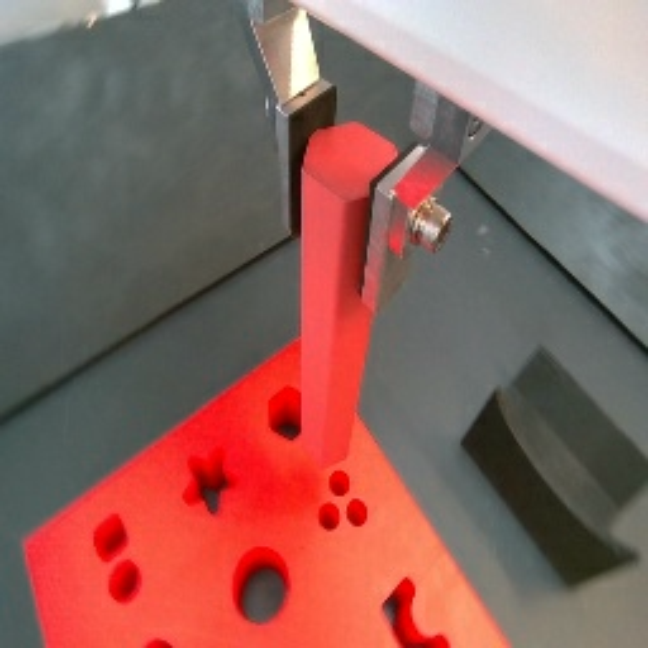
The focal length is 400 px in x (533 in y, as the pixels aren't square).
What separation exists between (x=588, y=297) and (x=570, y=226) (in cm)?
6.6

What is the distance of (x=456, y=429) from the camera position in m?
0.371

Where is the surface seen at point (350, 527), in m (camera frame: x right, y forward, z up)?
(0.024, 0.276, -0.105)

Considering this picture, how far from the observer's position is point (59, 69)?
1.106 feet

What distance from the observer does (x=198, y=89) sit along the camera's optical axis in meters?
0.394

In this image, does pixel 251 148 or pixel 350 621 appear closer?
pixel 350 621

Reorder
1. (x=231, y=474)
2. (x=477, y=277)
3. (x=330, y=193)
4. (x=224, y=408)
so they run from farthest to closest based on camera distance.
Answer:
(x=477, y=277) > (x=224, y=408) > (x=231, y=474) > (x=330, y=193)

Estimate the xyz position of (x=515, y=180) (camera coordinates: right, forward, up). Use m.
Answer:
(0.256, 0.507, 0.141)

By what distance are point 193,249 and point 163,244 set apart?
0.030m

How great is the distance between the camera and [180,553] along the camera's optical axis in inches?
10.27

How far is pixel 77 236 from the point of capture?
356 mm

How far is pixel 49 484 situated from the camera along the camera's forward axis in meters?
0.323

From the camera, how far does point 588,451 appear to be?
35.1 cm

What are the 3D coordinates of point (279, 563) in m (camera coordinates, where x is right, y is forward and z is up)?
(-0.025, 0.274, -0.123)

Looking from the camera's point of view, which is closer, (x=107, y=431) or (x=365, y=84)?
(x=107, y=431)

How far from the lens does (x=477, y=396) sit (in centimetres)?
38.9

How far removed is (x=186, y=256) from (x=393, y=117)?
300 millimetres

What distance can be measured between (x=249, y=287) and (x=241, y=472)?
0.594 ft

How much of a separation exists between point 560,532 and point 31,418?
44.4 centimetres

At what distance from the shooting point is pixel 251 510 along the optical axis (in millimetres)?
277

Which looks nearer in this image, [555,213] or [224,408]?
[224,408]

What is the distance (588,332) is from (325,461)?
36.0cm

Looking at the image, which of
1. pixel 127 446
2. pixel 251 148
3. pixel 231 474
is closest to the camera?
pixel 231 474
